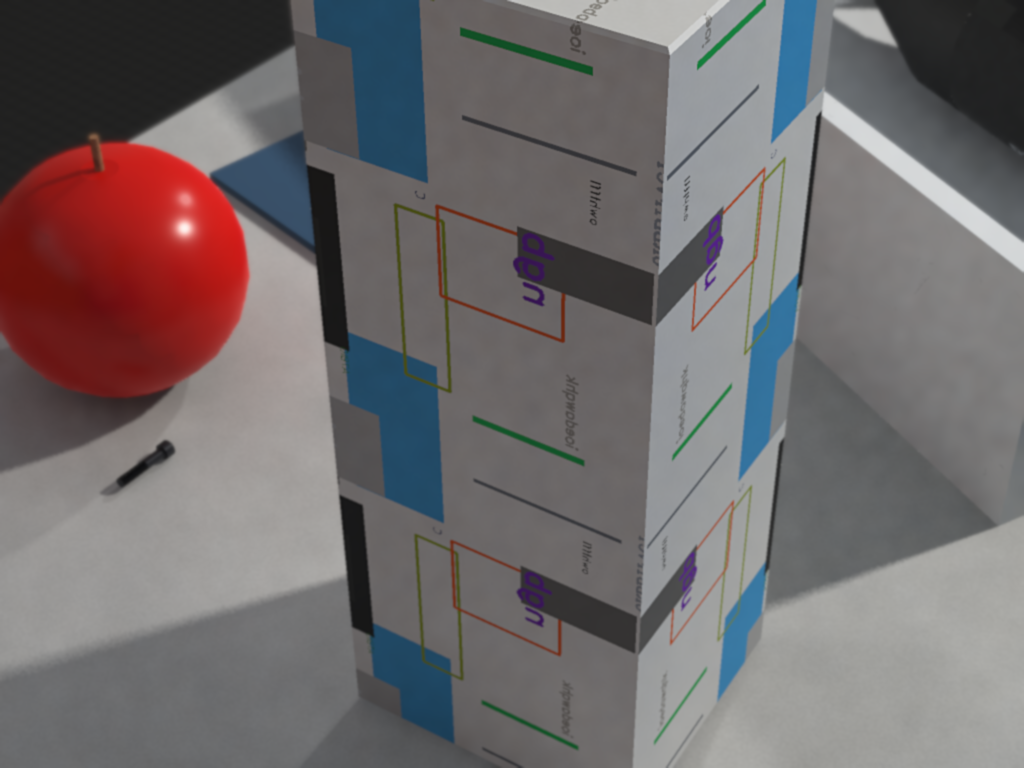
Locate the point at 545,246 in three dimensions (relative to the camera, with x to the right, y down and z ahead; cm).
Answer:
(0.6, -2.3, 30.8)

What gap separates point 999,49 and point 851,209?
11.8 centimetres

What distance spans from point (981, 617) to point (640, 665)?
121mm

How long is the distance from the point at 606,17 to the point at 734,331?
82 millimetres

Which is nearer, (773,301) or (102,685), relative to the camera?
(773,301)

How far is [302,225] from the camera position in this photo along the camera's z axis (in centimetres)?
56.7

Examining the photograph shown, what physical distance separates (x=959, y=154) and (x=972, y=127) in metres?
0.02

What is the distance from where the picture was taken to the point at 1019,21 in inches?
22.00

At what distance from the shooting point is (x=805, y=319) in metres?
0.52

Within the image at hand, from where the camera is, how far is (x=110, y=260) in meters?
0.47

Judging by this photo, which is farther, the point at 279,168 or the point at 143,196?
the point at 279,168

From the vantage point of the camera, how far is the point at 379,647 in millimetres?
407

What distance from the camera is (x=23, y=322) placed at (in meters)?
0.47

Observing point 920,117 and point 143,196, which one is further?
point 920,117

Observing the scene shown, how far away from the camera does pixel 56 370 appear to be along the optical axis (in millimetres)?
481

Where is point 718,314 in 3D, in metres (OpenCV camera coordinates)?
(0.038, -0.013, 0.330)

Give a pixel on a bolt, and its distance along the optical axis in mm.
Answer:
(147, 462), 483 mm

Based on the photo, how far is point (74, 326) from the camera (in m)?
0.47
